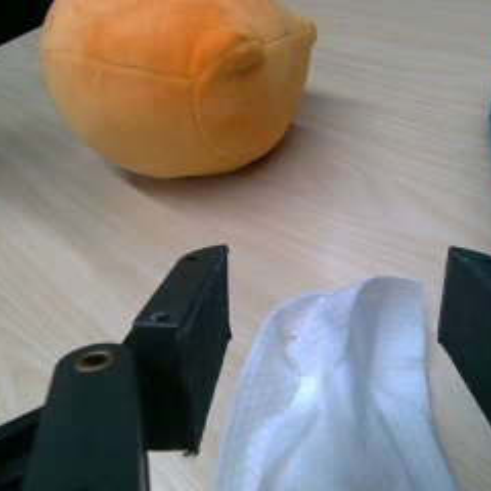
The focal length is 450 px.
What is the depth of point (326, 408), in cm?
14.6
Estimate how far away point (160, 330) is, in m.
0.070
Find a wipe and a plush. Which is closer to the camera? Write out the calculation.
Wipe: at (330, 424), depth ≈ 14.3 cm
Plush: at (176, 74), depth ≈ 19.8 cm
Comparison: 14.3 < 19.8
Closer: wipe
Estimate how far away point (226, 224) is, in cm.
23.7
